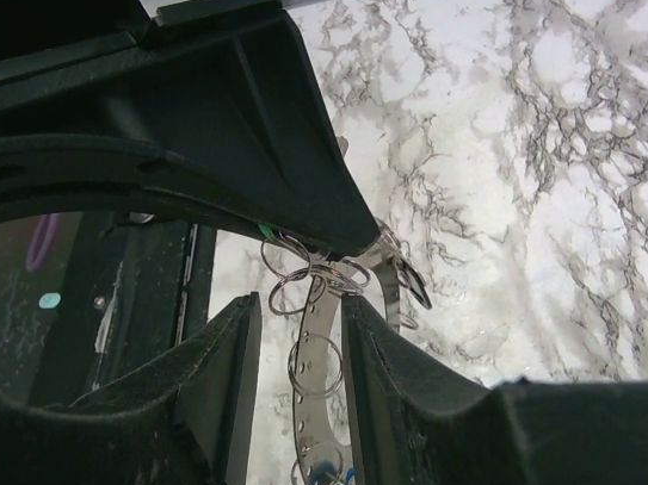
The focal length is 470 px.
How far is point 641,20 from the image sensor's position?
0.477m

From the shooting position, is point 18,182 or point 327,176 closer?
point 18,182

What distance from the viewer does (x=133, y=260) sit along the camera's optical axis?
1.471 ft

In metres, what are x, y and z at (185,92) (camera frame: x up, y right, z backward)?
(0.042, -0.039, -0.131)

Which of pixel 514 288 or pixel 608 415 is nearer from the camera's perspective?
pixel 608 415

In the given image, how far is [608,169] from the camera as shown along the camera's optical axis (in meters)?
0.393

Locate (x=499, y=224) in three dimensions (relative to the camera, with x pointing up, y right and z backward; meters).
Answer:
(0.015, 0.144, -0.387)

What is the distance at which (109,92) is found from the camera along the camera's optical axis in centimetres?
11.0

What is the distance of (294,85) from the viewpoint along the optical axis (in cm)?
15.1

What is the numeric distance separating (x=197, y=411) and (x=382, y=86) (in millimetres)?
477

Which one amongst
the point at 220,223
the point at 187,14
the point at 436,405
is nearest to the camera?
the point at 436,405

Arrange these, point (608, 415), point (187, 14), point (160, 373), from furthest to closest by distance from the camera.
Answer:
point (187, 14)
point (160, 373)
point (608, 415)

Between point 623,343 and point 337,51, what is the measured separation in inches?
16.70

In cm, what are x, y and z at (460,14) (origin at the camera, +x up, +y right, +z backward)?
(26.5, 15.8, -54.3)

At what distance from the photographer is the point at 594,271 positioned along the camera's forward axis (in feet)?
1.146

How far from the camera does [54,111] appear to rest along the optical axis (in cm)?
10.2

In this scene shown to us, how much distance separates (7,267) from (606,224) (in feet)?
1.850

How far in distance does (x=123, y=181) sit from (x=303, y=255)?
6.3cm

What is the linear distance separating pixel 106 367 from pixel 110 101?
341mm

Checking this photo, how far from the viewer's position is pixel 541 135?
1.399 ft

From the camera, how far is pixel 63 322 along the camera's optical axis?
425mm

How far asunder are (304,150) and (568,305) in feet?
0.895

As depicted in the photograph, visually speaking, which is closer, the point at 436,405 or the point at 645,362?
the point at 436,405
